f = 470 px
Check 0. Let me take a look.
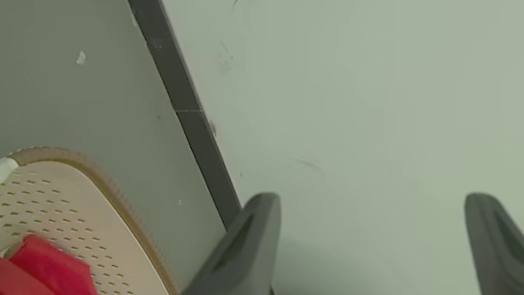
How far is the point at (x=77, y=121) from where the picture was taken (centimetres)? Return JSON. {"estimate_cm": 57.4}
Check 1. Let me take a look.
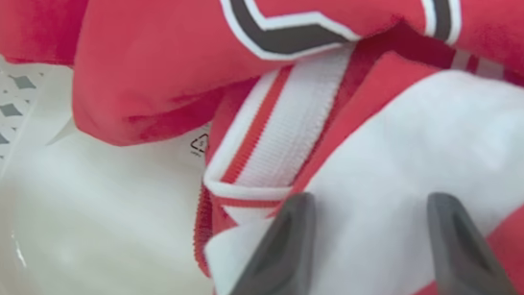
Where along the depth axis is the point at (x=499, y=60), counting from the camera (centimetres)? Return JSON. {"estimate_cm": 10.7}
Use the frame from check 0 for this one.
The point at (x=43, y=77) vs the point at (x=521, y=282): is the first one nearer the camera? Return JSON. {"estimate": false}
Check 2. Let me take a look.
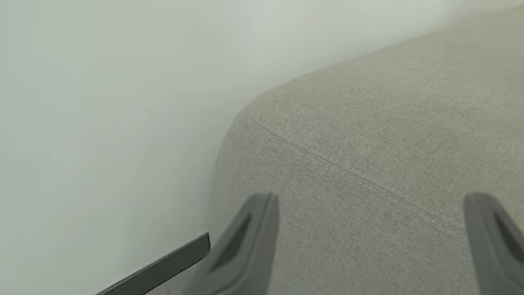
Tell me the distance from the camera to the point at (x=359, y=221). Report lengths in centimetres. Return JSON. {"estimate_cm": 40.5}
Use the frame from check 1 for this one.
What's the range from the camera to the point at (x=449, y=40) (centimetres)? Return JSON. {"estimate_cm": 10.0}
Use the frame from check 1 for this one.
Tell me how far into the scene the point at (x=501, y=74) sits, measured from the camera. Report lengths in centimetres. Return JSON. {"estimate_cm": 11.2}
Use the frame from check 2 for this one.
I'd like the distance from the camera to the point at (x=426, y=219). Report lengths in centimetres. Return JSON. {"estimate_cm": 36.7}
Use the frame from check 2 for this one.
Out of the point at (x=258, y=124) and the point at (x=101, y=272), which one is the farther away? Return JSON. {"estimate": "point at (x=101, y=272)"}
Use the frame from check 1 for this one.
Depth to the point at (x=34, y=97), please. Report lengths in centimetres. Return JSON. {"estimate_cm": 20.4}
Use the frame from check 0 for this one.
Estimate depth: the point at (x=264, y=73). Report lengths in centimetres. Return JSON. {"estimate_cm": 62.5}
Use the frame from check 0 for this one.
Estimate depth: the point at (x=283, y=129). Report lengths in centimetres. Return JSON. {"estimate_cm": 66.3}
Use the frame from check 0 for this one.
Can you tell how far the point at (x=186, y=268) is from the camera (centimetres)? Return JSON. {"estimate_cm": 73.1}
